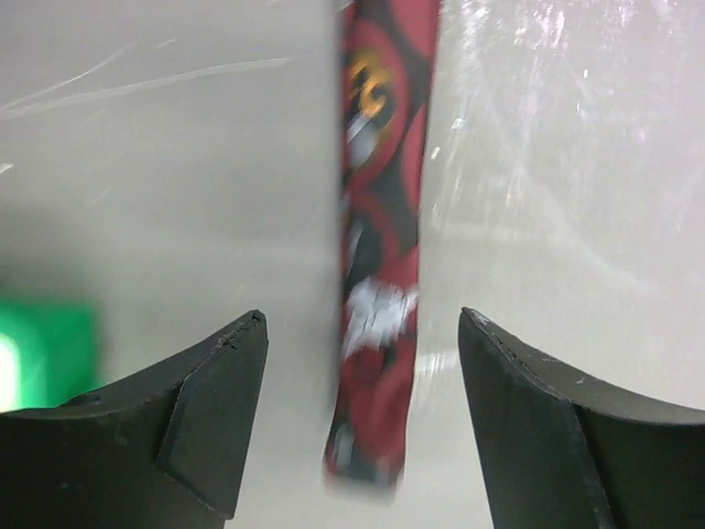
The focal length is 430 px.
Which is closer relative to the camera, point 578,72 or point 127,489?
point 127,489

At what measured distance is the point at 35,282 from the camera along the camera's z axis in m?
0.224

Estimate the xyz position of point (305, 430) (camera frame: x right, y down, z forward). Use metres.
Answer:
(-0.029, 0.091, 0.238)

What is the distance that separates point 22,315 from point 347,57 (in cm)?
17.1

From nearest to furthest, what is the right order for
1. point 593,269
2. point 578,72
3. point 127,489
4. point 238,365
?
point 127,489 → point 238,365 → point 578,72 → point 593,269

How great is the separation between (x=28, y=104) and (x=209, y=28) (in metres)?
0.096

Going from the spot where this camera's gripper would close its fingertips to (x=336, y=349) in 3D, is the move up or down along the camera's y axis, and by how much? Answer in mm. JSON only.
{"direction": "down", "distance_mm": 25}

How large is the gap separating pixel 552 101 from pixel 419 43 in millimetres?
66

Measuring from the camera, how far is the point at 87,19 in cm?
19.3

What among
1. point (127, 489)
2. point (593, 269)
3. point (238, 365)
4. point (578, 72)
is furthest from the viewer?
point (593, 269)

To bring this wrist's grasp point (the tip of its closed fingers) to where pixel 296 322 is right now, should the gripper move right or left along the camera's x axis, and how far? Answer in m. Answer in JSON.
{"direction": "left", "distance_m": 0.033}

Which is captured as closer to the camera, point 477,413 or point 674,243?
point 477,413

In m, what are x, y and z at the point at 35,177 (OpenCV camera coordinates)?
(-0.160, -0.043, 0.211)

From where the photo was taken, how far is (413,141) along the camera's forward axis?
18.8 cm

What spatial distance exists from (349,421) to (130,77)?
0.609ft

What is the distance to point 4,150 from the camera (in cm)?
20.9

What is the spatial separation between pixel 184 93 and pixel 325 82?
0.217 ft

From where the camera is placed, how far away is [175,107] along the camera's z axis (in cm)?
20.1

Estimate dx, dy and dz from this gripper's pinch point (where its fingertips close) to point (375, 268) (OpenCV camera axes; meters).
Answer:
(0.007, -0.018, 0.049)

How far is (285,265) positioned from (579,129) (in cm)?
15.2

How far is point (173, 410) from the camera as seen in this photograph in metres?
0.080

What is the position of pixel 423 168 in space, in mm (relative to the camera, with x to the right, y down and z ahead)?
(31, -46, 202)

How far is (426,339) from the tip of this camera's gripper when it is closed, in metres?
0.083

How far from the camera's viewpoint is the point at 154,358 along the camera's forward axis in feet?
0.758

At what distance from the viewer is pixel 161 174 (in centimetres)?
20.8

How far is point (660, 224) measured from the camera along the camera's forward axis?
203 millimetres
